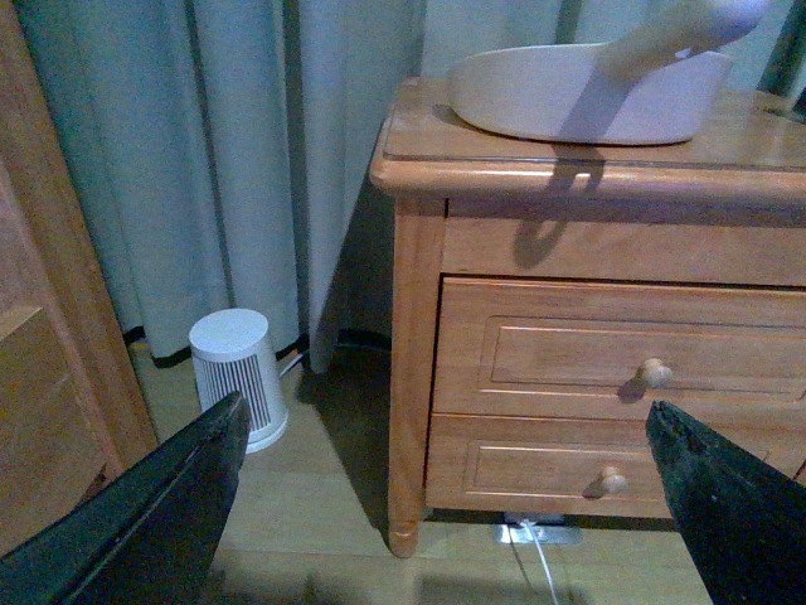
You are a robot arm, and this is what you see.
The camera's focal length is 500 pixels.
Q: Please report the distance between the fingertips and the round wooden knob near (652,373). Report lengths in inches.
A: 15.4
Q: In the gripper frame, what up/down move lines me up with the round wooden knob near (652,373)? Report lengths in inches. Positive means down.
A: 7.6
